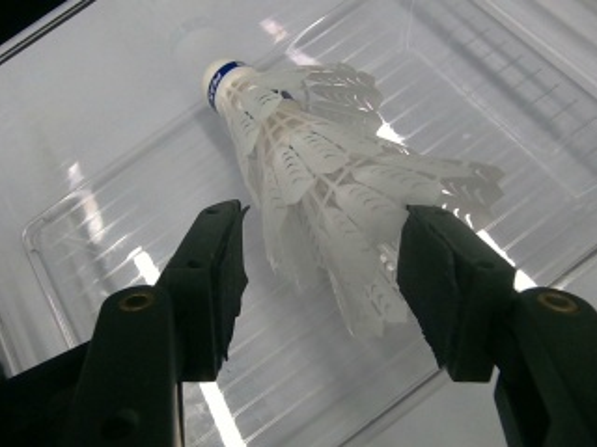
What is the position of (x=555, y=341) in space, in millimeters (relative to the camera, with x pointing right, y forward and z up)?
(38, 61, -18)

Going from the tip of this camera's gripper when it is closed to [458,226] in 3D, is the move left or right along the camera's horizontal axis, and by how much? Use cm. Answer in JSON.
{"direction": "right", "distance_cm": 2.8}

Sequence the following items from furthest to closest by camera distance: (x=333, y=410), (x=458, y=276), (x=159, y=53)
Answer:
(x=159, y=53) > (x=333, y=410) > (x=458, y=276)

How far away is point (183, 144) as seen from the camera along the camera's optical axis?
201 millimetres

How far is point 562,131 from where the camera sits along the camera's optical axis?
0.174 metres

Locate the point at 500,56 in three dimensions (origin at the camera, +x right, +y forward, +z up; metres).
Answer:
(0.094, 0.189, 0.078)

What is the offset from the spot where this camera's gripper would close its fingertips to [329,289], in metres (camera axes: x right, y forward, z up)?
(0.006, 0.057, -0.021)

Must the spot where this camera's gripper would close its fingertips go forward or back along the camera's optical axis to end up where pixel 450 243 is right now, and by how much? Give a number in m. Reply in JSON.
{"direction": "back", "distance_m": 0.030}

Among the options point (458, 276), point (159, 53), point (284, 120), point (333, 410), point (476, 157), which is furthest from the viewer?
point (159, 53)

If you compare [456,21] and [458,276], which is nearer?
[458,276]

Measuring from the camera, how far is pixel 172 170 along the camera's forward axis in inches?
7.79

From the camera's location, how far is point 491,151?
0.579 ft

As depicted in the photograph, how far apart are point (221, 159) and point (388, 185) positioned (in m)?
0.110

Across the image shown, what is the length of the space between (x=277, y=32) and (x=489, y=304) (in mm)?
187

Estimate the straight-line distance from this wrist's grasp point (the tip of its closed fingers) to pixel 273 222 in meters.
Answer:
0.019

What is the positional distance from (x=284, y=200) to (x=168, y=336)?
2.41 inches

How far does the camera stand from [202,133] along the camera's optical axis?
202 mm

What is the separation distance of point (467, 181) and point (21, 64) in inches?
10.25

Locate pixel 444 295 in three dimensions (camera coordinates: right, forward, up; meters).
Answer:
(0.029, 0.082, -0.014)

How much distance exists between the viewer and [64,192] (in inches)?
8.03

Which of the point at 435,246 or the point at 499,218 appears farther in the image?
the point at 499,218

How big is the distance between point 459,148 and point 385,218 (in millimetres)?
95

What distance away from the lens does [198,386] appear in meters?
0.166

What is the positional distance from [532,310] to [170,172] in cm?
17.0

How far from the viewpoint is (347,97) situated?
0.524ft

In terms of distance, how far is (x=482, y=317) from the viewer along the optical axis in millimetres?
76

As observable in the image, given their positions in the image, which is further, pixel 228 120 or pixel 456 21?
pixel 456 21
